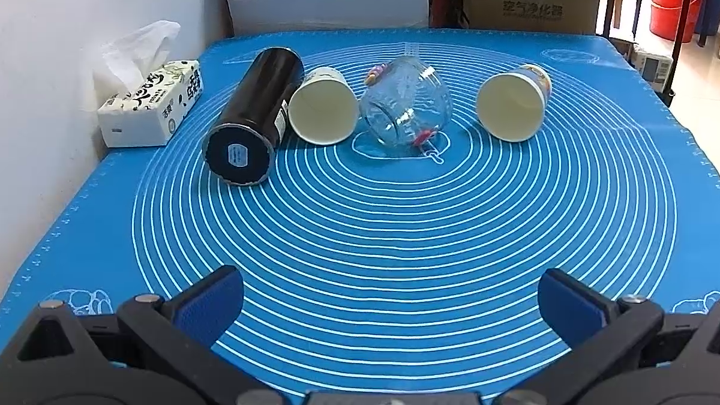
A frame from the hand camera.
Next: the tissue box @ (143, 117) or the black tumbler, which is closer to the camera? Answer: the black tumbler
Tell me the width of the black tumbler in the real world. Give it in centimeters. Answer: 6.0 cm
